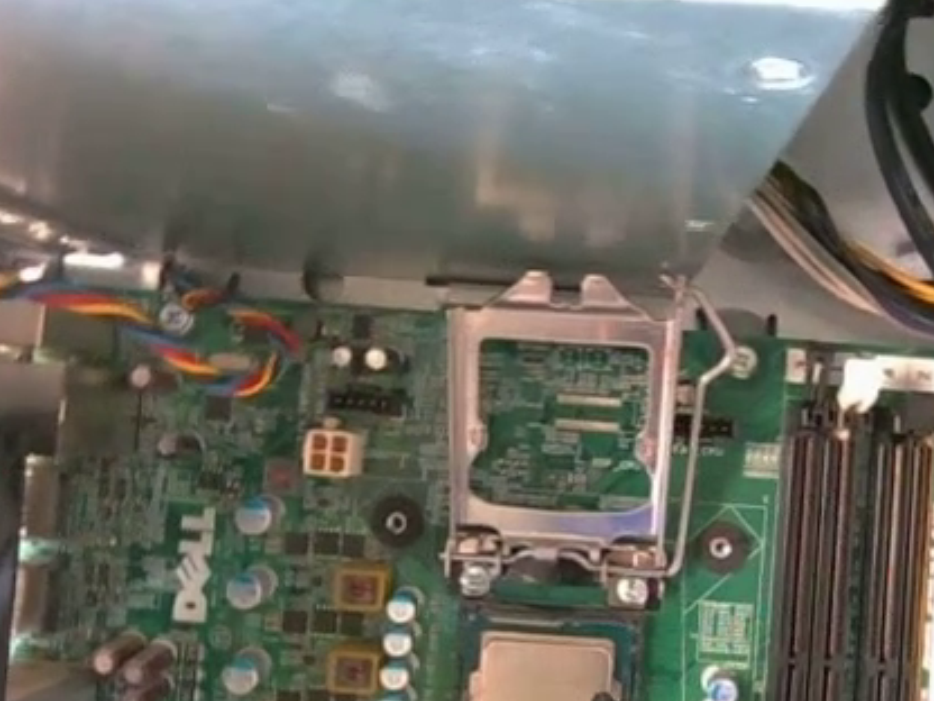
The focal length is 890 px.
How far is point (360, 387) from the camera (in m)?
0.205
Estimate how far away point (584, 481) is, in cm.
20.9
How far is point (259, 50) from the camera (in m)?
0.086
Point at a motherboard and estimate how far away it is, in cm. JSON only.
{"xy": [304, 686], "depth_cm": 20.7}
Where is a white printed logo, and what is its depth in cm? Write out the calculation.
Pixel: (198, 529)
Edges: (189, 623), (198, 516)
Size in the image = √((198 - 189)² + (623 - 516)²) = 107 px
Real size ≈ 2.5 cm
Distance = focal length × real size / size in the image = 890 × 2.5 / 107 = 20.8 cm
